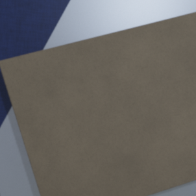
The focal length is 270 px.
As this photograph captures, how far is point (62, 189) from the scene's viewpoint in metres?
0.28

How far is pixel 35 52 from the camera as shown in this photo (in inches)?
10.88

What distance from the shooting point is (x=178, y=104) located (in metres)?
0.28

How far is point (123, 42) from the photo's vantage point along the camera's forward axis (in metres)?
0.28

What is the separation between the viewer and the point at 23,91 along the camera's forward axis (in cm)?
27.8

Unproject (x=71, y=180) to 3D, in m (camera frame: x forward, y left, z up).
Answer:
(0.284, 0.027, -0.084)

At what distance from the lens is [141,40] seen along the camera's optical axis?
0.911ft

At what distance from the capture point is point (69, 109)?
280 mm

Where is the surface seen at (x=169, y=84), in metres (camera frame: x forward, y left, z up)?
(0.281, -0.075, 0.014)

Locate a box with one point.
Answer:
[136, 111]

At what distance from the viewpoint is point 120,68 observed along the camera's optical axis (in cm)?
27.9
